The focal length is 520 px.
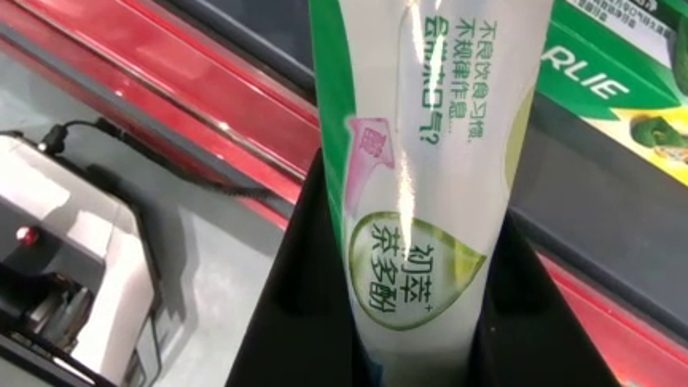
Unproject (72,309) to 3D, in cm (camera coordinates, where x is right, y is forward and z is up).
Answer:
(-44.7, 87.7, -19.1)

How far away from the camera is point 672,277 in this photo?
23.1 cm

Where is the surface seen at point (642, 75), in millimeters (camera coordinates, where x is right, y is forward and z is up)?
(101, 171, 40)

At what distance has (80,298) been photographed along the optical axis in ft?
2.85

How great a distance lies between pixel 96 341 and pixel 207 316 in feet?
0.78

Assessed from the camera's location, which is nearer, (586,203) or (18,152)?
(586,203)

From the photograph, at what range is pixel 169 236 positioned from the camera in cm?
103.7

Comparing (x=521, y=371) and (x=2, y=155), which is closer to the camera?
(x=521, y=371)

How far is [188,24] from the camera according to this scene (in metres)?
0.20

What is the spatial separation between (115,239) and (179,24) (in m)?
0.75

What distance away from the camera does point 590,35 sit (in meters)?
0.17

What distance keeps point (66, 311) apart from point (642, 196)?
905mm

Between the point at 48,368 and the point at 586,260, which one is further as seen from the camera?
the point at 48,368

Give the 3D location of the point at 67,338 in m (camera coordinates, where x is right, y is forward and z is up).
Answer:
(-0.458, 0.885, -0.240)

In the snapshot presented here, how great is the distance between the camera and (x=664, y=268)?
231 millimetres

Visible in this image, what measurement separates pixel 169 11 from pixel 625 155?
0.649 ft

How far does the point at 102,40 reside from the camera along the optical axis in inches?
8.63

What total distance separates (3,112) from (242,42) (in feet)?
3.40

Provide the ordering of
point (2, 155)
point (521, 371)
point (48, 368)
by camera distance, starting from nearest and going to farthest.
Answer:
1. point (521, 371)
2. point (48, 368)
3. point (2, 155)

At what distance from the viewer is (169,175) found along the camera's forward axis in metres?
1.02

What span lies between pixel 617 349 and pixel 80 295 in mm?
849

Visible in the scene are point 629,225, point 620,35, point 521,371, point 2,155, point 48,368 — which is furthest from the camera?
point 2,155

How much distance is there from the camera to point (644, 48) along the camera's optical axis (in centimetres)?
16.9
